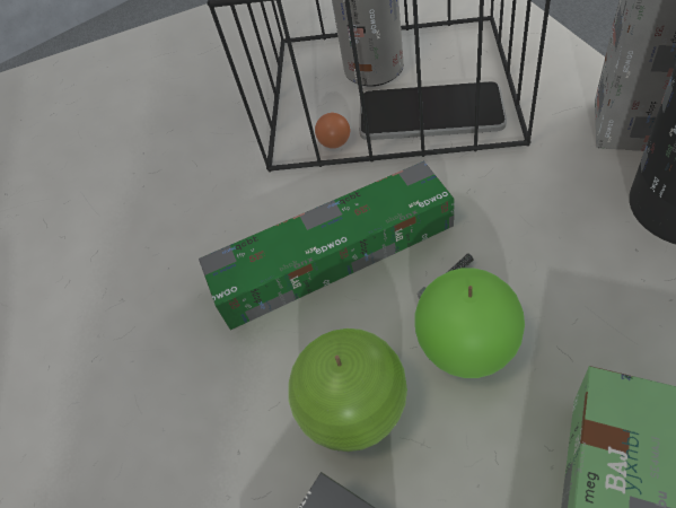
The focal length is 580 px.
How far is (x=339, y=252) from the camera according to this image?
1.454ft

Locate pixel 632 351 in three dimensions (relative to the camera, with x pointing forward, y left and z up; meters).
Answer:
(0.396, -0.207, -0.069)

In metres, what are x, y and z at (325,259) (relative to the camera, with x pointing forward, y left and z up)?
(0.442, 0.009, -0.003)

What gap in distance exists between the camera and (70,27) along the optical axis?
7.664ft

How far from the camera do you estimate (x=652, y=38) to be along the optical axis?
1.348 feet

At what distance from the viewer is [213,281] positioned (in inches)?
17.40

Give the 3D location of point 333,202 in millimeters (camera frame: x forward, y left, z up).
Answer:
(470, 4, 42)

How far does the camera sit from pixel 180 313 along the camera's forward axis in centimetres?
47.7

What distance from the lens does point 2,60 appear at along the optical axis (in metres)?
2.253

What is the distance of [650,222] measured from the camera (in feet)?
1.454

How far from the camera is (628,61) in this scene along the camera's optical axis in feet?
1.415

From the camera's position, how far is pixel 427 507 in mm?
362
